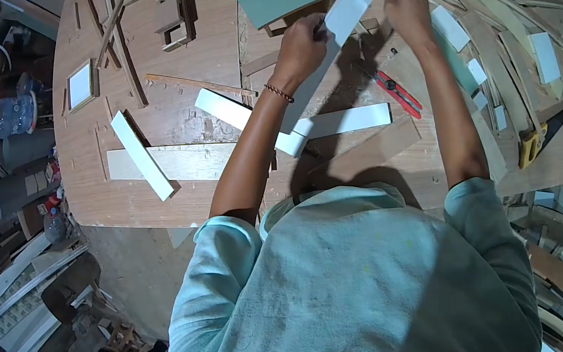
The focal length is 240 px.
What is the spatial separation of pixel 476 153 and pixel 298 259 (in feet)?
0.866

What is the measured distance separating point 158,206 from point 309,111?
0.458 meters

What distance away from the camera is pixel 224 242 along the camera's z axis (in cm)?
26.6

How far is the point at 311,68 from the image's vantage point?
0.278 m

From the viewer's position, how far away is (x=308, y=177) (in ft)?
1.682

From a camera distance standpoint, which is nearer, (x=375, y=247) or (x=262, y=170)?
(x=375, y=247)

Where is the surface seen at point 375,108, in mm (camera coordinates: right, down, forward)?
(189, -138, 456)

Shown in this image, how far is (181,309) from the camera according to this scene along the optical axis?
0.641 ft

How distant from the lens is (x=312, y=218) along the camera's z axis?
0.288m

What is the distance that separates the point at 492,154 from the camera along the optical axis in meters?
0.426

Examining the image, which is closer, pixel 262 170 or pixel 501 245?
pixel 501 245

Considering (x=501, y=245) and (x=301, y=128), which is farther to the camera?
(x=301, y=128)

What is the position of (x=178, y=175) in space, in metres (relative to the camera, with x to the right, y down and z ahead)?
(-0.246, -0.002, 0.541)

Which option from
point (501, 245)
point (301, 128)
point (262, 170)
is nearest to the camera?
point (501, 245)

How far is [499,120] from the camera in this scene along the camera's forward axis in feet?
1.392

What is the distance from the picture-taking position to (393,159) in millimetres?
501

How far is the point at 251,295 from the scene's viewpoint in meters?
0.201

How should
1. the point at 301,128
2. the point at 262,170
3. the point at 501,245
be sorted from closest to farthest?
the point at 501,245
the point at 262,170
the point at 301,128

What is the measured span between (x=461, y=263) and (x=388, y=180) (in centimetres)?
34.3

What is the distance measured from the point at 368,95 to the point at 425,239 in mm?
343

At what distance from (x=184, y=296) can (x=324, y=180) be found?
1.227 ft

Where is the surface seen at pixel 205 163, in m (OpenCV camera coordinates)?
(-0.172, -0.028, 0.527)

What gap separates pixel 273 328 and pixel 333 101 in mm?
434
